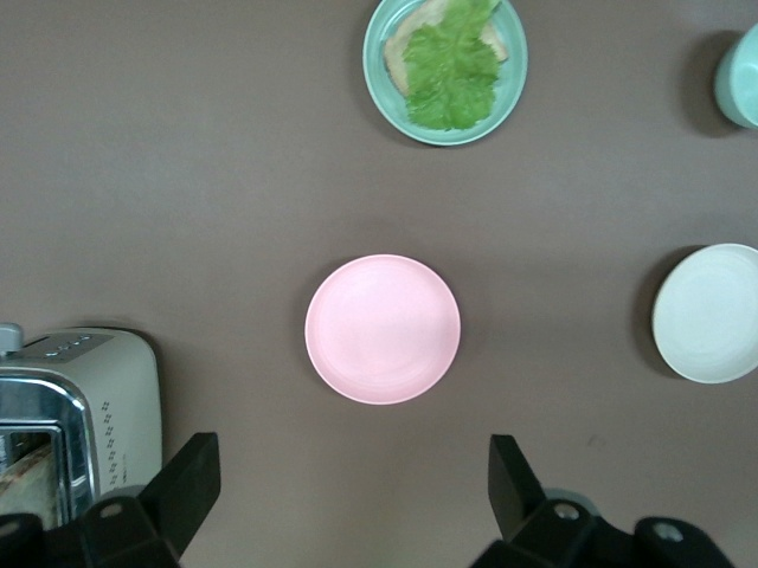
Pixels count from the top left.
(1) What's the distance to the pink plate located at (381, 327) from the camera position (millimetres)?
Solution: Roughly 610 mm
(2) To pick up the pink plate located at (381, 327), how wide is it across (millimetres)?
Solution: Roughly 202 mm
